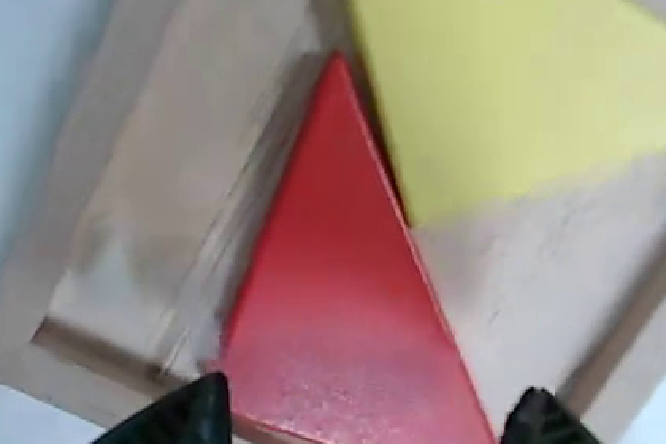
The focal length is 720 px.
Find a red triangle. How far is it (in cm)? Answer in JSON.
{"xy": [338, 333], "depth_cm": 14.4}
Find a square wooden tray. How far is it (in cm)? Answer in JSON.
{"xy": [80, 173], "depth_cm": 13.7}
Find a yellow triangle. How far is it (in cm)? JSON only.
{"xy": [505, 61], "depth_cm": 12.7}
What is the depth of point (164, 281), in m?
0.147
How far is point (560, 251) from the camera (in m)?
0.146
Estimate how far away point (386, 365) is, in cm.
14.5
